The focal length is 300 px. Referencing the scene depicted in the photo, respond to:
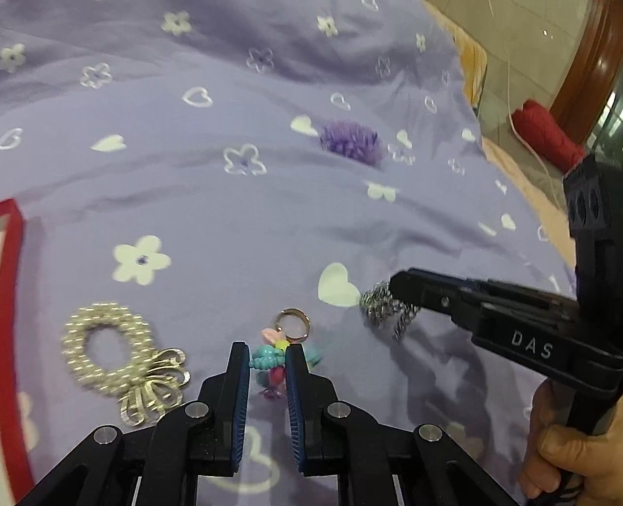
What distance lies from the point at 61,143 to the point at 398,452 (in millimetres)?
361

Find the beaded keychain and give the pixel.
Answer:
(279, 357)

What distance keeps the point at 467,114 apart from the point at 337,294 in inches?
26.48

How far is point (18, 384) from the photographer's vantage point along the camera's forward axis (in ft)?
0.335

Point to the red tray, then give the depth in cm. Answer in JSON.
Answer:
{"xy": [13, 258], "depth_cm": 13.9}

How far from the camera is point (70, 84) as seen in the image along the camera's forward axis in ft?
0.821

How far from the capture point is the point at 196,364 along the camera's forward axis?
15.7 centimetres

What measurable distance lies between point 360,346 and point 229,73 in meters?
0.399

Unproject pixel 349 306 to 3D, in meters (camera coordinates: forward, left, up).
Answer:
(0.219, -0.028, -0.039)

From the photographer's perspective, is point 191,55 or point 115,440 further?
point 191,55

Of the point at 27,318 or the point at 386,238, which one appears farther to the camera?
the point at 386,238

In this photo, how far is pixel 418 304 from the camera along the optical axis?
17.1 centimetres

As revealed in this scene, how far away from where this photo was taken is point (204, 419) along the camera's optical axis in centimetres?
6.8

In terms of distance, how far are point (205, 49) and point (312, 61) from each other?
0.173m

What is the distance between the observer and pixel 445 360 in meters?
0.202

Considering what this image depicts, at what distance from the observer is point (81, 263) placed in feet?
0.558

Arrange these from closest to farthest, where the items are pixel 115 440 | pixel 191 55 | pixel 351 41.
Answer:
pixel 115 440
pixel 191 55
pixel 351 41

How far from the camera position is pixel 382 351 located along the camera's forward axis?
198mm

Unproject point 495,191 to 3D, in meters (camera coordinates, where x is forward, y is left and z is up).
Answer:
(0.564, -0.405, 0.138)
